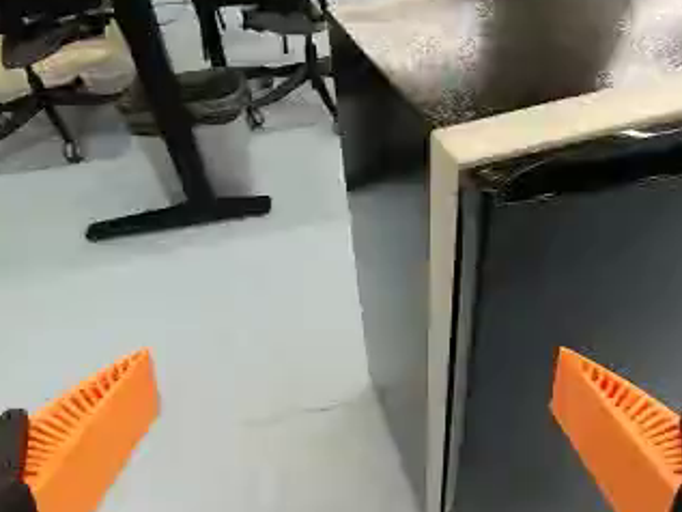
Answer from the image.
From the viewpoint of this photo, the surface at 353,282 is 134.7 centimetres away.
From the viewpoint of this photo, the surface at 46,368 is 125.2 centimetres away.
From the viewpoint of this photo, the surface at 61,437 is 13.4 centimetres away.
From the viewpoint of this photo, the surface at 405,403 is 79.6 centimetres away.
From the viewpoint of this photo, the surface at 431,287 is 49.6 centimetres away.
